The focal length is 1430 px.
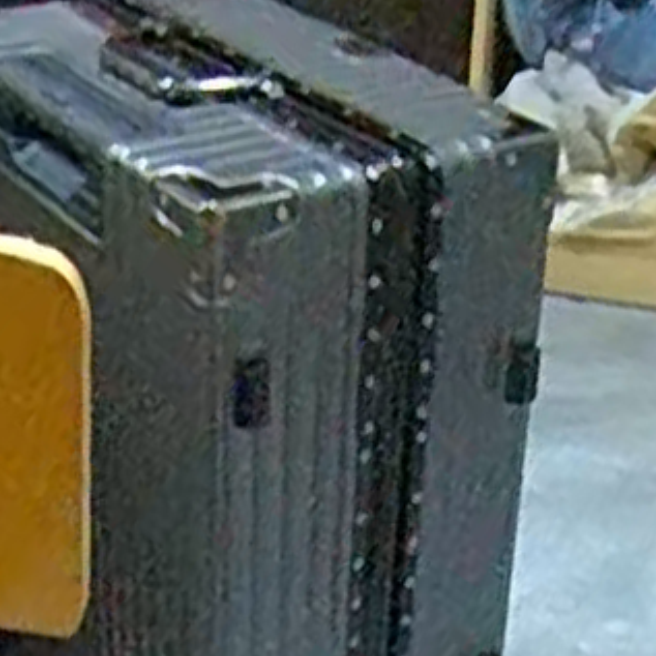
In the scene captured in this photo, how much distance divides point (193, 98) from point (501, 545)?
1.248ft

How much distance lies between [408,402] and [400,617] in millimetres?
158

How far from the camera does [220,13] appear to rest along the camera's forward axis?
1.037 metres

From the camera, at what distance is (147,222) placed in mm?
791

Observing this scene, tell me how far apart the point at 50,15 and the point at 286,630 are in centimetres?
45.6

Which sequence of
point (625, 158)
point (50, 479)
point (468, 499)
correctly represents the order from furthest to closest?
point (625, 158) → point (468, 499) → point (50, 479)

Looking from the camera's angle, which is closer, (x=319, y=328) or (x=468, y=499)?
(x=319, y=328)

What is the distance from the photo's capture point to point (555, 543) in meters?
1.473

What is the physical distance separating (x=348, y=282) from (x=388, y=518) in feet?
0.627

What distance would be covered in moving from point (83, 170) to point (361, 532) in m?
0.279

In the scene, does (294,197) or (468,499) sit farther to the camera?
(468,499)

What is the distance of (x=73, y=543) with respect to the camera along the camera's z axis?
52.1 cm

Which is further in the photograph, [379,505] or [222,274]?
[379,505]

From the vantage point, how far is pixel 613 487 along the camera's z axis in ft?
5.168

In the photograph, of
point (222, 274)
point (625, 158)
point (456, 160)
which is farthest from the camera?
point (625, 158)

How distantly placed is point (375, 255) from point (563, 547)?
762mm

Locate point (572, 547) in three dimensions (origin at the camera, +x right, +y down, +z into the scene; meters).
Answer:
(0.254, 0.228, 1.476)

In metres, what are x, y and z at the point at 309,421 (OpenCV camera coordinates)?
(-0.010, 0.053, 0.812)

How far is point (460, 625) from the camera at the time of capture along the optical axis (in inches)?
39.59

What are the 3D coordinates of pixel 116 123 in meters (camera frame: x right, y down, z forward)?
(-0.125, -0.122, 0.854)

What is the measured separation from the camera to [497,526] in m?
0.993

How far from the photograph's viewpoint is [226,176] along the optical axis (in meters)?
0.774

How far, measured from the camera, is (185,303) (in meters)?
0.797
